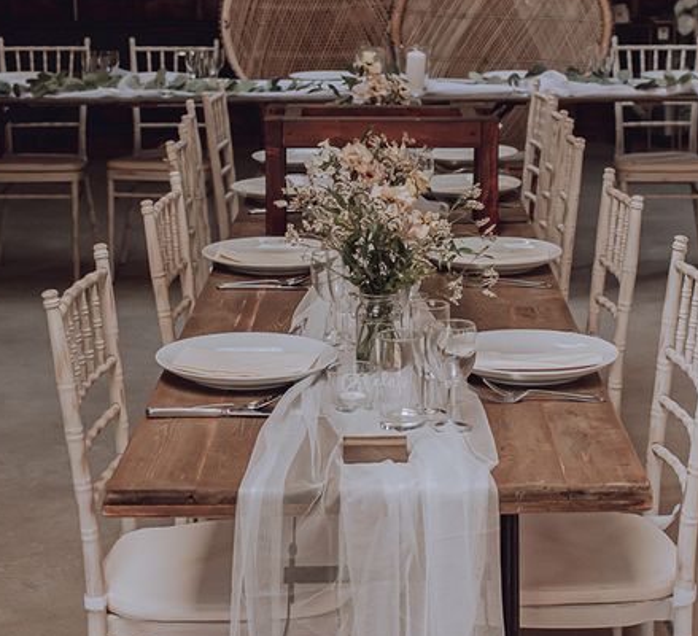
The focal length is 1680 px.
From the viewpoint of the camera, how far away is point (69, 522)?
452 cm

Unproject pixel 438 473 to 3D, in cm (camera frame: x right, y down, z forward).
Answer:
(13, 23, 254)

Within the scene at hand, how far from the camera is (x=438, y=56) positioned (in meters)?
7.68

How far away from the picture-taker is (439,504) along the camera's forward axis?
99.0 inches

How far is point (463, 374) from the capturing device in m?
2.73

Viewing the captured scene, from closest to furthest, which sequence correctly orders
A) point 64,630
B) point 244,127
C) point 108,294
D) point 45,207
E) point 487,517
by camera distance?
point 487,517
point 108,294
point 64,630
point 45,207
point 244,127

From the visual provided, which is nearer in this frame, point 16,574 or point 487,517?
point 487,517

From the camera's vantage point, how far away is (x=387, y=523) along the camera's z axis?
8.35ft

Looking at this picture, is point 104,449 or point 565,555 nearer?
point 565,555

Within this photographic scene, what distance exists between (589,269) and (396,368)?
15.9 ft

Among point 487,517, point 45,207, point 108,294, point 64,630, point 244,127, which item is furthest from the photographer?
point 244,127

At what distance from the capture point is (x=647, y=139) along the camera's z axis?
10582 millimetres

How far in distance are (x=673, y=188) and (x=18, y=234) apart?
3859 millimetres

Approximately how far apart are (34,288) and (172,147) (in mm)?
3099

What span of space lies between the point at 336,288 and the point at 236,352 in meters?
0.23

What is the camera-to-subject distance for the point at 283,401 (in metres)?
2.79

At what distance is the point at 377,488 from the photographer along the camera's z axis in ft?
8.31

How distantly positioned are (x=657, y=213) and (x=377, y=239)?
6269 mm

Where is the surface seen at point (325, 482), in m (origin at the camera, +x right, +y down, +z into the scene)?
(-0.04, 0.25, 2.55)

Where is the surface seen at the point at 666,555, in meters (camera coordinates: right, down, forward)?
(0.55, 0.41, 2.91)

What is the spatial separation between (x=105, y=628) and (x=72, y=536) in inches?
63.9

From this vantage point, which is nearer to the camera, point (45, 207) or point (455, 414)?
point (455, 414)

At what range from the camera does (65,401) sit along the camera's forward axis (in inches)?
108
